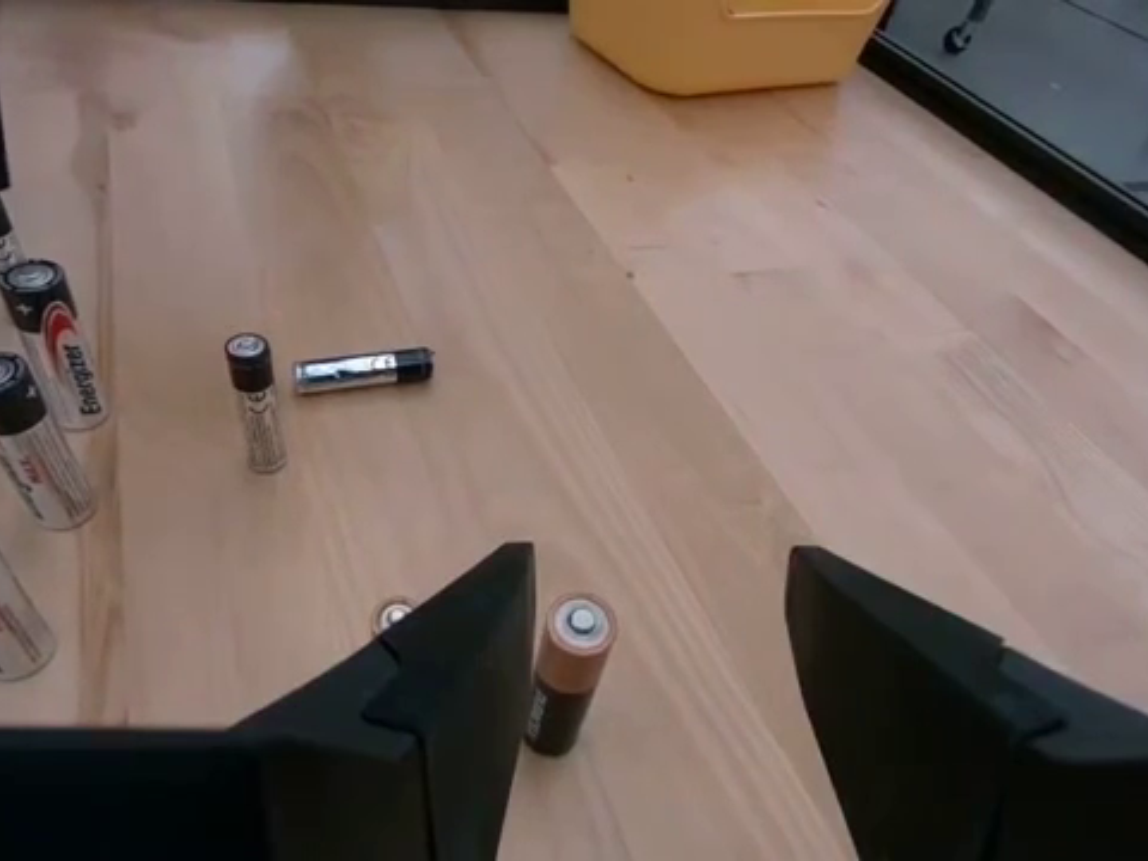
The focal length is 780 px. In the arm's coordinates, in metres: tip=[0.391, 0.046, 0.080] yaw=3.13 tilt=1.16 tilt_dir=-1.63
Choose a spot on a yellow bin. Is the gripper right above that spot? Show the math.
Yellow bin: at (692, 46)
Going straight down, the gripper lands at: (597, 809)
Gap right in the image ≈ 0.049 m
Gap up in the image ≈ 0.399 m
Image right, in the arm's axes = (cos(yaw), sin(yaw)) = (cos(3.13), sin(3.13)) = (-1.000, 0.012)
Image up, in the arm's axes = (-sin(yaw), cos(yaw)) = (-0.012, -1.000)
Move = gap right * image right + gap up * image up = 0.049 * (-1.000, 0.012) + 0.399 * (-0.012, -1.000) = (-0.054, -0.398) m
New position = tip + move = (0.391, 0.046) + (-0.054, -0.398) = (0.337, -0.352) m
Distance to move = sqrt((-0.054)^2 + (-0.398)^2) = 0.402 m
Lined up (within 0.02 m)? 0.402 >= 0.02, so no
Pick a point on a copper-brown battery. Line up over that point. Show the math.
Copper-brown battery: at (579, 632)
Going straight down, the gripper lands at: (597, 809)
Gap right in the image ≈ -0.009 m
Gap up in the image ≈ 0.014 m
Image right, in the arm's axes = (cos(yaw), sin(yaw)) = (cos(3.13), sin(3.13)) = (-1.000, 0.012)
Image up, in the arm's axes = (-sin(yaw), cos(yaw)) = (-0.012, -1.000)
Move = gap right * image right + gap up * image up = -0.009 * (-1.000, 0.012) + 0.014 * (-0.012, -1.000) = (0.009, -0.014) m
New position = tip + move = (0.391, 0.046) + (0.009, -0.014) = (0.400, 0.032) m
Distance to move = sqrt(0.009^2 + (-0.014)^2) = 0.017 m
Already lined up (within 0.02 m)? 0.017 < 0.02, so yes
